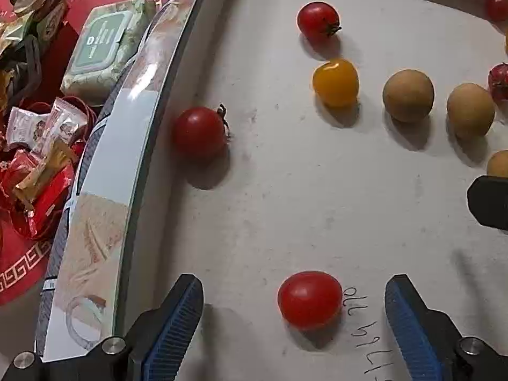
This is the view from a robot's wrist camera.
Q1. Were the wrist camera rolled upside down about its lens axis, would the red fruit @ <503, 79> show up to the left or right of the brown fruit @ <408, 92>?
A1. left

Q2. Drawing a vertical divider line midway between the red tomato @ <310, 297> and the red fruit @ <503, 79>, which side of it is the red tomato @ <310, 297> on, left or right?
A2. left

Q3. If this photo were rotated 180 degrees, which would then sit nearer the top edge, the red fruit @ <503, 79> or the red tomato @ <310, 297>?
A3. the red tomato

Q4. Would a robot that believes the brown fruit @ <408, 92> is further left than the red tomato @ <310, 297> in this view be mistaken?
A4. yes

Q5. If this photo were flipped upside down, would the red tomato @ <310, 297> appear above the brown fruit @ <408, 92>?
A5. yes

